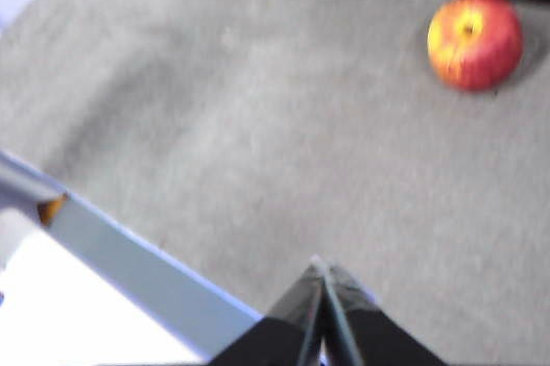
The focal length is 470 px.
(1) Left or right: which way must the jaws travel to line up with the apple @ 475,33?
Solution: That's right.
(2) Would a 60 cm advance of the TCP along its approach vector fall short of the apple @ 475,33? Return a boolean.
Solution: false
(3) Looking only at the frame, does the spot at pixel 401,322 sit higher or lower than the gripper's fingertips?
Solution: The spot at pixel 401,322 is lower in the frame.
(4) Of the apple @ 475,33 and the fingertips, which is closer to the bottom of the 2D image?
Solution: The fingertips are nearer the bottom of the 2D image than the apple @ 475,33.
